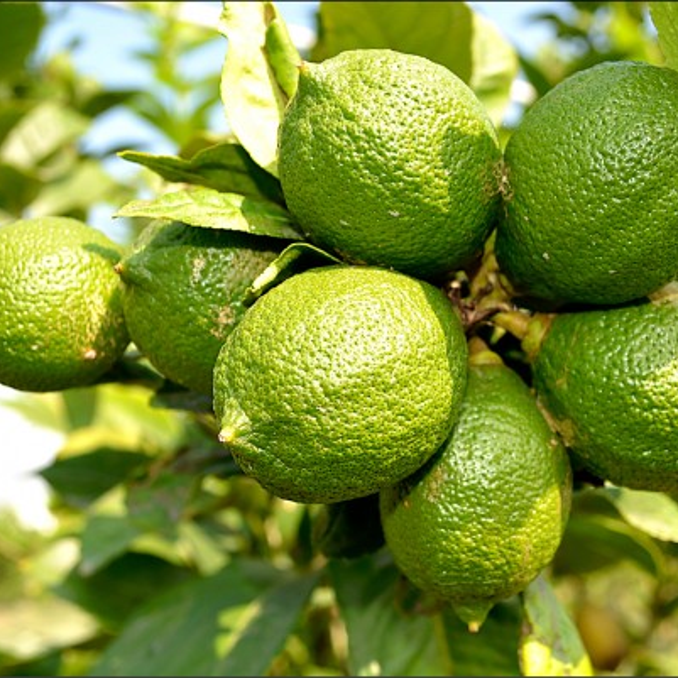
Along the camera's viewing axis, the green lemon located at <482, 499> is 0.357m out.
